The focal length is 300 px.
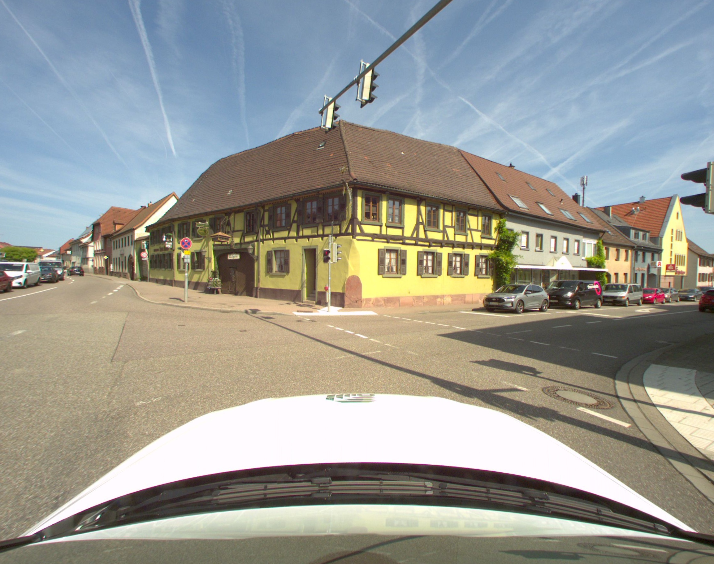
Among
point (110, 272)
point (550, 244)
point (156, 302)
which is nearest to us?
point (156, 302)

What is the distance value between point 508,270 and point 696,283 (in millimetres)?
40740

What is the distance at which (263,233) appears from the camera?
19.3m

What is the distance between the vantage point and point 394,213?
54.4 ft

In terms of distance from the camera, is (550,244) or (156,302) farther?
(550,244)

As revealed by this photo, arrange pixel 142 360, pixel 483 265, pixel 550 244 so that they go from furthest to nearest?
pixel 550 244 > pixel 483 265 > pixel 142 360

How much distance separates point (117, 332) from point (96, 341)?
47.1 inches

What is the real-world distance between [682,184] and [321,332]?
7457 mm

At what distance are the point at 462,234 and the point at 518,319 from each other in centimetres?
751

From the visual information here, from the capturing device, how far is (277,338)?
7.45m

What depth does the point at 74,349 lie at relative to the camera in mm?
5861

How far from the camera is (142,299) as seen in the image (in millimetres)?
16680

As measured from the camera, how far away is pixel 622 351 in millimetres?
7263

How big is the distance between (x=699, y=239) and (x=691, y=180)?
56759 millimetres

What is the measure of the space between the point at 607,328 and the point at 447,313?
618 cm

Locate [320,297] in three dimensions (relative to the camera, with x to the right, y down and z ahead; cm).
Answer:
(-212, 84, 1682)

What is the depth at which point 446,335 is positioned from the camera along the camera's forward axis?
878 centimetres

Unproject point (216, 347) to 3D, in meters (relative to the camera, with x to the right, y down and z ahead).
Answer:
(-3.02, 1.39, 6.32)

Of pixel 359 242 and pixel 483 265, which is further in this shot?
pixel 483 265

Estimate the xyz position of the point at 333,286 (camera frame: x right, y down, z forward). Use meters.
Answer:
(-1.31, 0.21, 16.27)

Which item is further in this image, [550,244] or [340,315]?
[550,244]

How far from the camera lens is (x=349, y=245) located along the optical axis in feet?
54.1

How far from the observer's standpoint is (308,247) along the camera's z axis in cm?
1725
